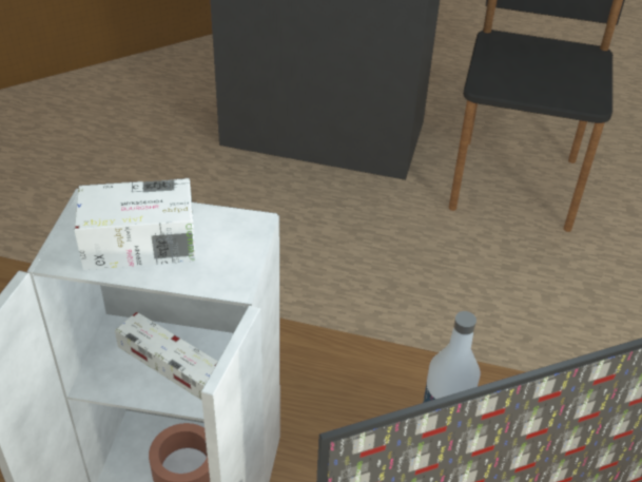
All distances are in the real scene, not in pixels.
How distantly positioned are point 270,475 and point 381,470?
47.6 cm

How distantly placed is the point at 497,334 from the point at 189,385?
4.905 feet

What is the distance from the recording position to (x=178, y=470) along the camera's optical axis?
1.363 metres

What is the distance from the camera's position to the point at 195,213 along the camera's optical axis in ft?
3.574

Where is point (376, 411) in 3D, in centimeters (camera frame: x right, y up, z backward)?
(9.5, -29.0, -146.5)

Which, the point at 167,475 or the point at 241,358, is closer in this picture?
the point at 241,358

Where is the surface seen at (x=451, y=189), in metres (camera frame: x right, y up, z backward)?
(0.431, 0.170, -2.842)

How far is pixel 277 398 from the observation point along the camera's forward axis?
4.351 ft

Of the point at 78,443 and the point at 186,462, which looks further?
the point at 186,462

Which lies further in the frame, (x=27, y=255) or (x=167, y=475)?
(x=27, y=255)

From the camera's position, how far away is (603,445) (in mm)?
1090

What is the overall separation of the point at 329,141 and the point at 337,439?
2180 mm

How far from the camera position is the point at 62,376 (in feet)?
3.748

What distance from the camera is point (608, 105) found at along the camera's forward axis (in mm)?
2551

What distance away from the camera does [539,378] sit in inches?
36.20

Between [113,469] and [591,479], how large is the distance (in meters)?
0.721

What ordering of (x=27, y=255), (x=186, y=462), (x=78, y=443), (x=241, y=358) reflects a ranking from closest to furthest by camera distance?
1. (x=241, y=358)
2. (x=78, y=443)
3. (x=186, y=462)
4. (x=27, y=255)

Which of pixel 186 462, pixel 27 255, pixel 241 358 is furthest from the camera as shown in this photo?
pixel 27 255

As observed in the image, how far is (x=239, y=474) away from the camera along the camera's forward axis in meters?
1.072

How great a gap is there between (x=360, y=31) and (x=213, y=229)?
5.666ft

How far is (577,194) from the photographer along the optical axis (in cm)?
272.1

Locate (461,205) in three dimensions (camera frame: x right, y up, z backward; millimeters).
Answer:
(473, 121, -2911)

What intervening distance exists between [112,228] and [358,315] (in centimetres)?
161.4
